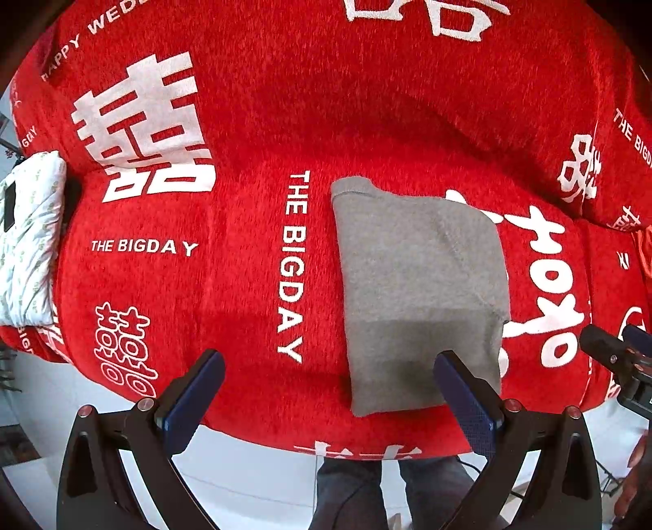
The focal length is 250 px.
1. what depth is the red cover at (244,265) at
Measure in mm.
~369 millimeters
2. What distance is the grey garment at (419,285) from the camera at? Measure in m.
~0.286 meters
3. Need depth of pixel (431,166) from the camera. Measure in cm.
~38.3 centimeters
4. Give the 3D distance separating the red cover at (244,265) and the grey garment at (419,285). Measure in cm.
~24.9 centimeters
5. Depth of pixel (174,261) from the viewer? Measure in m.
~0.384 meters
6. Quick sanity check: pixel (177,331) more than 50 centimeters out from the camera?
no
